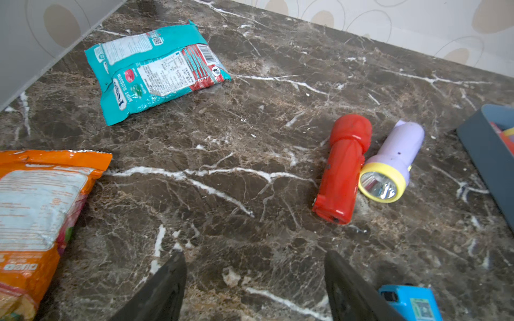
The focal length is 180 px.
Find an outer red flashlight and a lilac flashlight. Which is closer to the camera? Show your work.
Outer red flashlight: pixel (350, 136), depth ~ 20.9 cm
Lilac flashlight: pixel (384, 172), depth ~ 18.7 cm
Depths: 18.7 < 20.9
Closer: lilac flashlight
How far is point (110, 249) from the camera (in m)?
0.161
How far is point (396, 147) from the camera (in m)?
0.213
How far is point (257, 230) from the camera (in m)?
0.185
